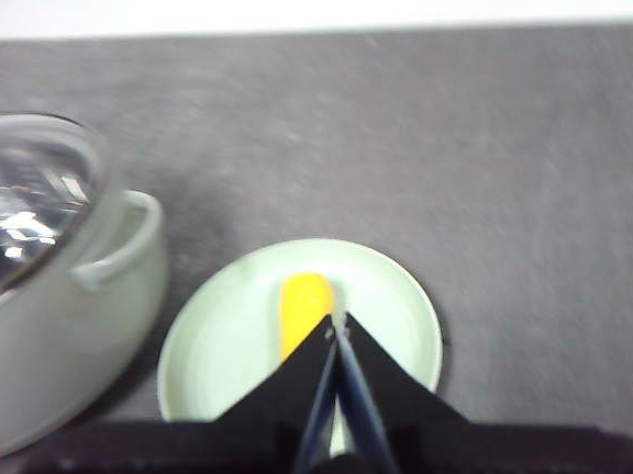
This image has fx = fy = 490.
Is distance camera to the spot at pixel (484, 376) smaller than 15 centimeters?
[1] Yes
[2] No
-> 2
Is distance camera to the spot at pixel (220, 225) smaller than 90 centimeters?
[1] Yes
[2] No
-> 1
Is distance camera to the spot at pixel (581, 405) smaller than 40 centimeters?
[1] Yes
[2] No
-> 1
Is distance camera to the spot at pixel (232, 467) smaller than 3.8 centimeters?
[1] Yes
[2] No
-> 2
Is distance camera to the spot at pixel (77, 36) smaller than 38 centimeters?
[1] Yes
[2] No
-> 2
